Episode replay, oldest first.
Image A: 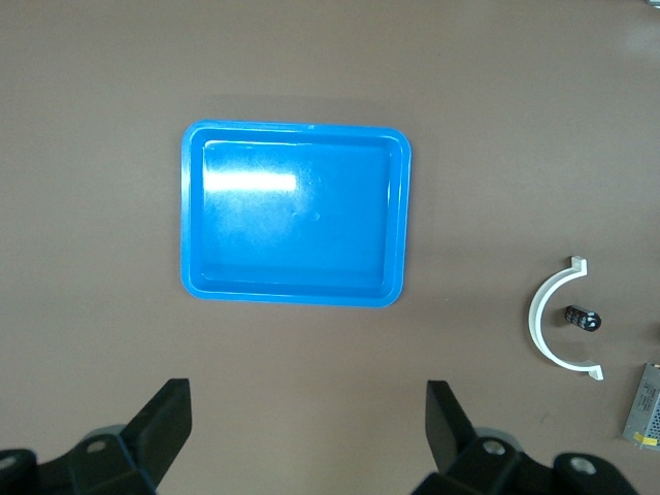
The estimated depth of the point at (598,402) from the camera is 650 mm.
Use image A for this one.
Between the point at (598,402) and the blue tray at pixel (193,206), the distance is 721 mm.
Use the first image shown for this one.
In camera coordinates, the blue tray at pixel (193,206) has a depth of 600 mm.
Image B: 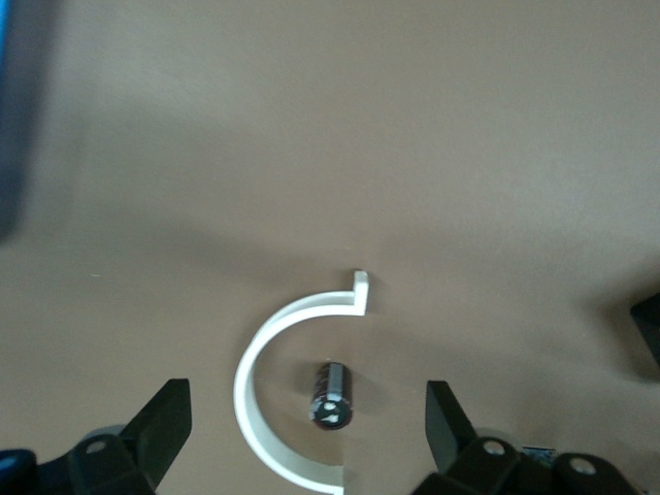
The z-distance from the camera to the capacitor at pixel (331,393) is 272 mm.
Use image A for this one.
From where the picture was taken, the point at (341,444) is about 657 mm away.
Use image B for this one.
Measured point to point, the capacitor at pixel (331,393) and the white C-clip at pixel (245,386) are 71 mm apart.
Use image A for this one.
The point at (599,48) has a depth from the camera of 588 mm.
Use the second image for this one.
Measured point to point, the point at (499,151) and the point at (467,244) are 68 mm apart.
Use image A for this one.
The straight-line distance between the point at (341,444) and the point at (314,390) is 105 mm.
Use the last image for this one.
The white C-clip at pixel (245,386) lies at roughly 299 mm from the camera.
